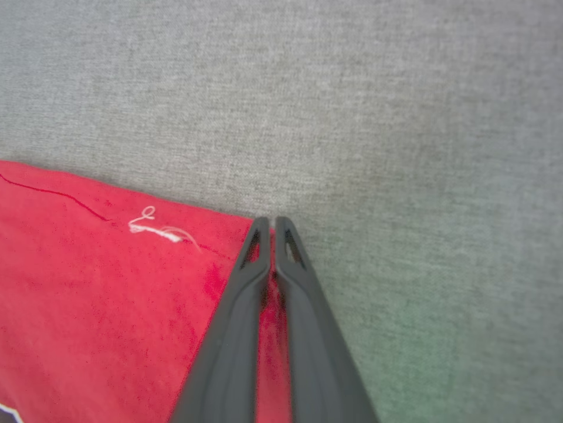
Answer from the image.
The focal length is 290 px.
depth of the surface at 166,343 (inches): 5
the surface at 67,161 distance to camera (inches): 6
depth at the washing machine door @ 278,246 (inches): not found
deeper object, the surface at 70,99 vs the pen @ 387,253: not found
